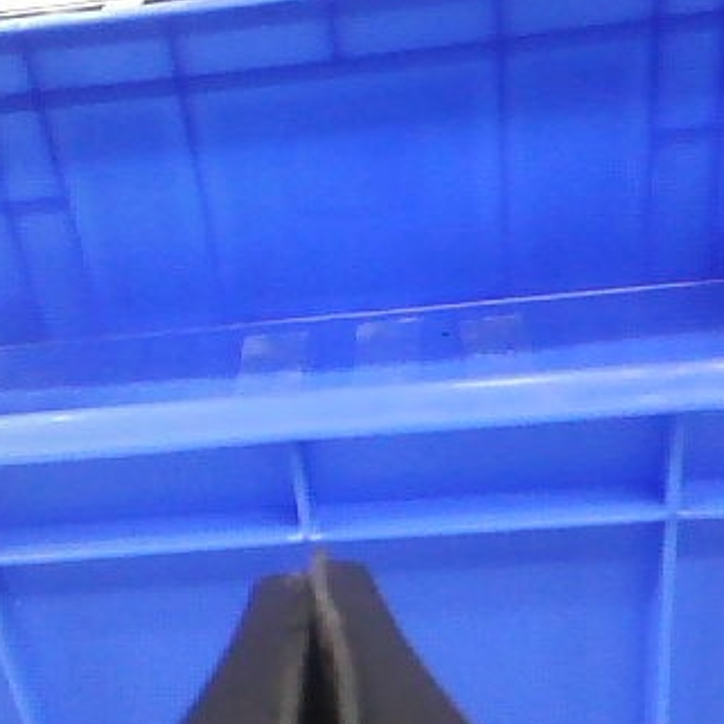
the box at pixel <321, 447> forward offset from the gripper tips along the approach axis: 8.2 cm
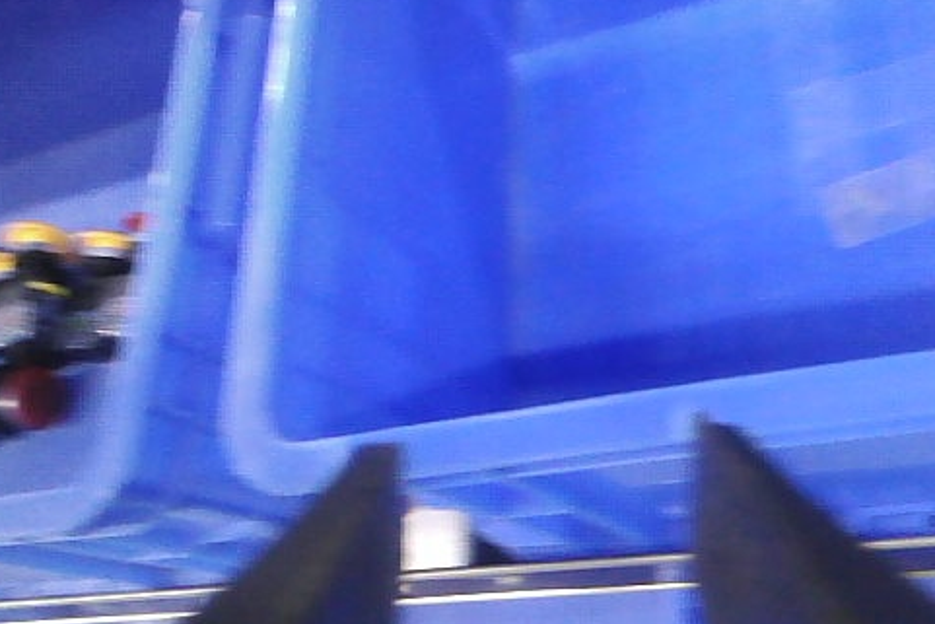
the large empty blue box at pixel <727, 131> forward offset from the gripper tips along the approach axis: 32.6 cm
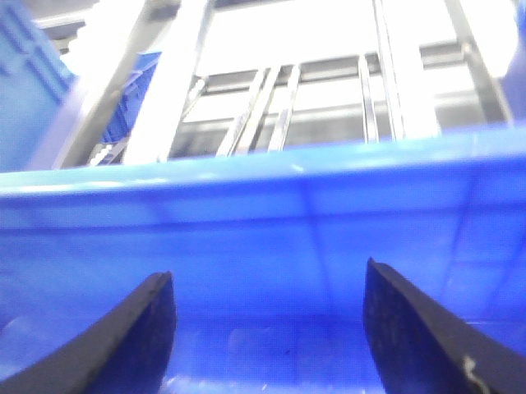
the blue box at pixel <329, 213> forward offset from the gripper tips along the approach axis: 6.5 cm
